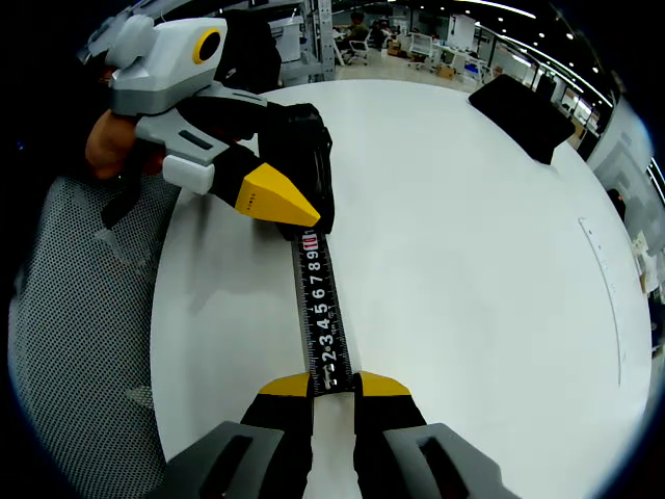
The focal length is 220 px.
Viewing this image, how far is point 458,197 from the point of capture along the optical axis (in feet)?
0.610

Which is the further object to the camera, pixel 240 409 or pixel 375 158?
pixel 375 158

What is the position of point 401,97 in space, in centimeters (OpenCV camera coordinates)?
(12.0, -29.8, 29.8)

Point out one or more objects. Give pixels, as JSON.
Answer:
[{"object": "mesh chair", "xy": [73, 343]}]

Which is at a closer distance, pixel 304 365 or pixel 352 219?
pixel 304 365

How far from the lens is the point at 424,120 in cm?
25.4

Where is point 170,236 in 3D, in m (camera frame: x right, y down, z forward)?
(-0.168, -0.028, 0.181)

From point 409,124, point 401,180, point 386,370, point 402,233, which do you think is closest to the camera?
point 386,370

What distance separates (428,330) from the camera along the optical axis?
0.444ft

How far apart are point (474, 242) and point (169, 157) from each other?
0.235 meters

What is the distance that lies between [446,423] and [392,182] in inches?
8.09

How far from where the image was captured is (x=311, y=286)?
0.129 m

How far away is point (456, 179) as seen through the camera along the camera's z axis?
0.197m

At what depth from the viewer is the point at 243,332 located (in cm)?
13.9

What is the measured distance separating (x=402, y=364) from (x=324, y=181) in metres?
0.130

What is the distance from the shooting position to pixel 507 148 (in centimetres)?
24.0

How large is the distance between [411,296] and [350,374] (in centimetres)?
7.0

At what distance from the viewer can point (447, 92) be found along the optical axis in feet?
1.120
